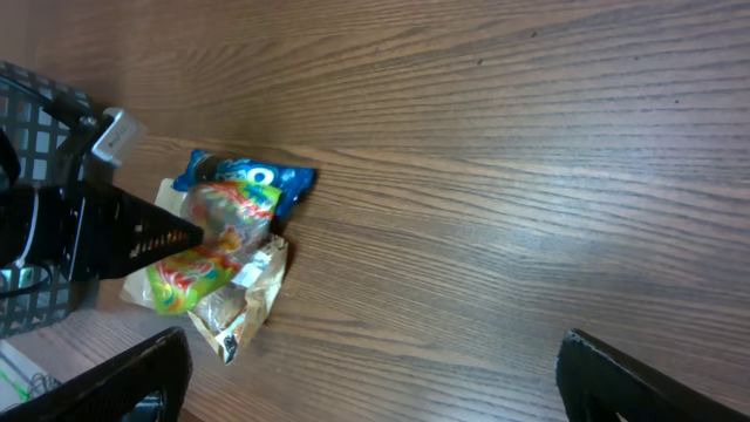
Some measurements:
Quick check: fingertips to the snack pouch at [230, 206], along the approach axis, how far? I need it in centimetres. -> 27.2 cm
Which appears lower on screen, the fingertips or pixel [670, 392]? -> pixel [670, 392]
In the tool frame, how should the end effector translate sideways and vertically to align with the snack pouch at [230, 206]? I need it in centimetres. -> 14.2 cm left / 8.4 cm down
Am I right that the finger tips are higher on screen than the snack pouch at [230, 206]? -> no
